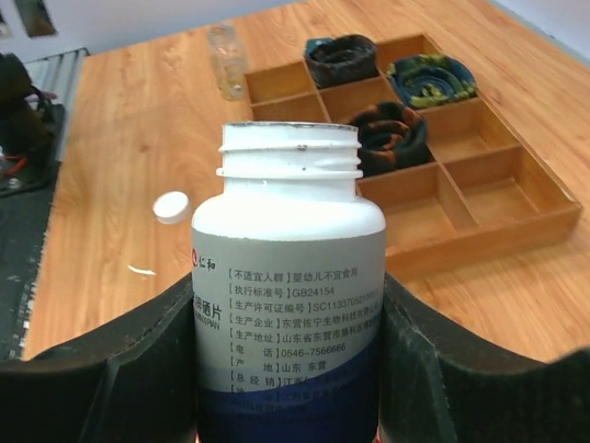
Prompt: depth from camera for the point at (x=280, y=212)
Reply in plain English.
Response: Roughly 9.1 cm from the viewpoint.

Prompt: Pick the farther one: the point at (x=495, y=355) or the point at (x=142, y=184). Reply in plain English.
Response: That would be the point at (x=142, y=184).

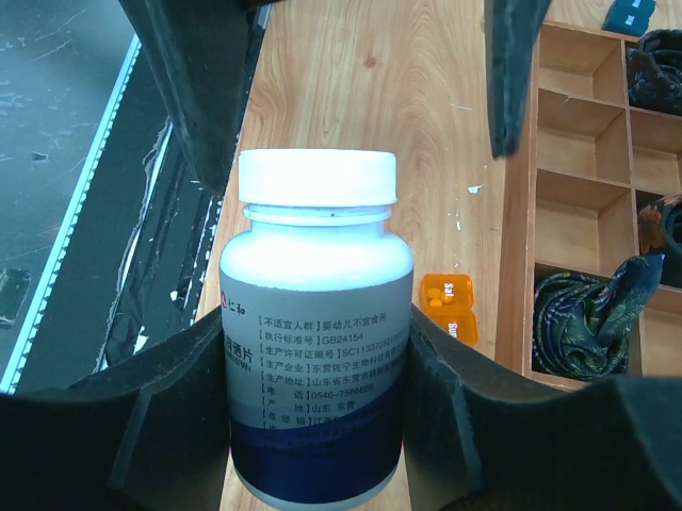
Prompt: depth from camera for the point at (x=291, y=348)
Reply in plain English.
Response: Roughly 9.0 cm from the viewpoint.

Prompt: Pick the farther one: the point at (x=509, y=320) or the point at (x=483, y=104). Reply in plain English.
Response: That would be the point at (x=483, y=104).

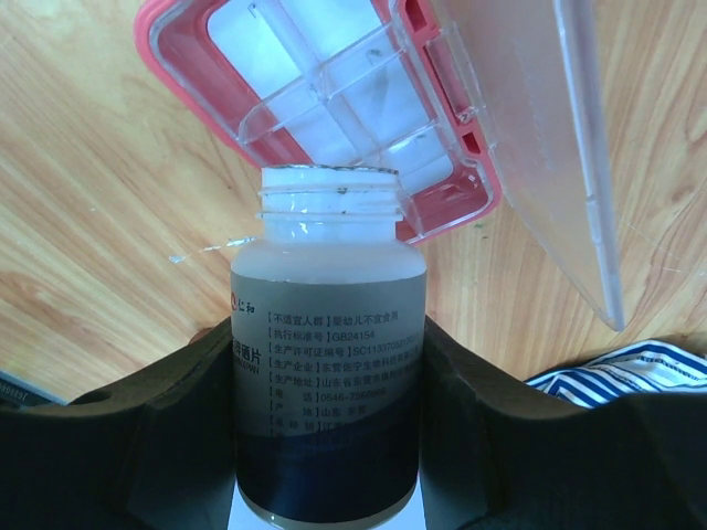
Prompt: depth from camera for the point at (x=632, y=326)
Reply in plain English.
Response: Roughly 28.4 cm from the viewpoint.

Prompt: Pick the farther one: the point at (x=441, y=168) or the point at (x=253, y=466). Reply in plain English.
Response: That would be the point at (x=441, y=168).

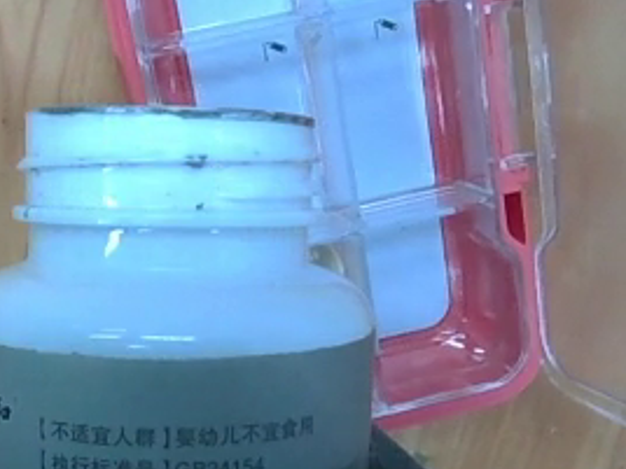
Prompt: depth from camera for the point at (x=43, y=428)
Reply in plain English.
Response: Roughly 8.8 cm from the viewpoint.

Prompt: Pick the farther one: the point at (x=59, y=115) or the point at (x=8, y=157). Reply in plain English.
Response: That would be the point at (x=8, y=157).

